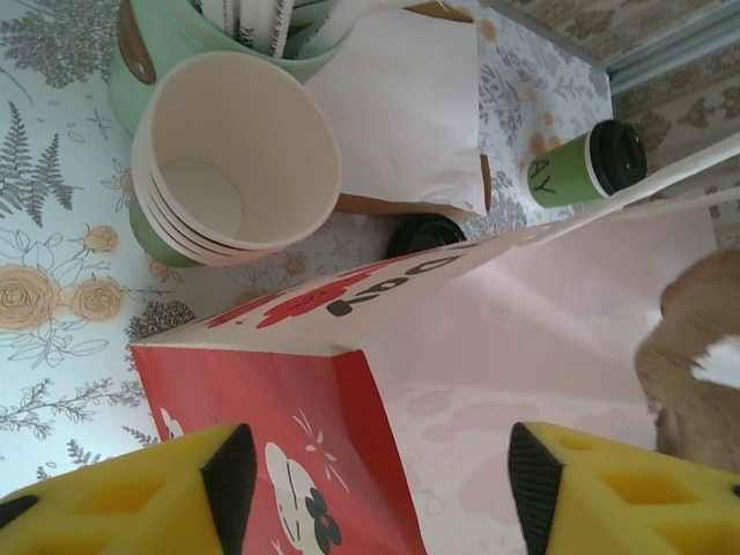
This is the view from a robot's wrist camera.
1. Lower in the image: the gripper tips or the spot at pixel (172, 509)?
the spot at pixel (172, 509)
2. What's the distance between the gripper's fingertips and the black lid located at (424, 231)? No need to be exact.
338mm
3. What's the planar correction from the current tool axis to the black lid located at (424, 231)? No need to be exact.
44mm right, 73mm down
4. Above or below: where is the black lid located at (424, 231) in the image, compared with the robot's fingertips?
above
